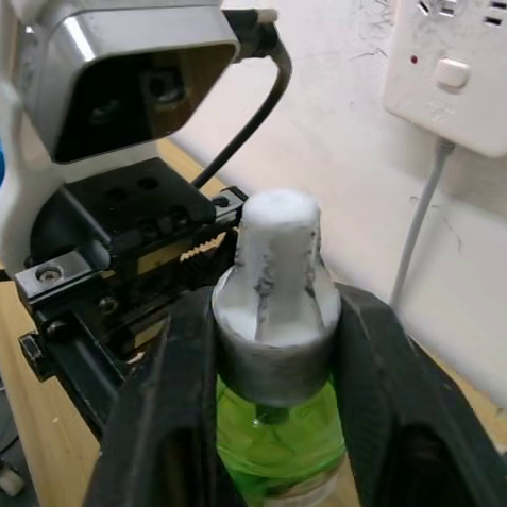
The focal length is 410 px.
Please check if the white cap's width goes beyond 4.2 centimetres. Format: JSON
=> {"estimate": false}
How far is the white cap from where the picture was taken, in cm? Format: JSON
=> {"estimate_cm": 7.4}
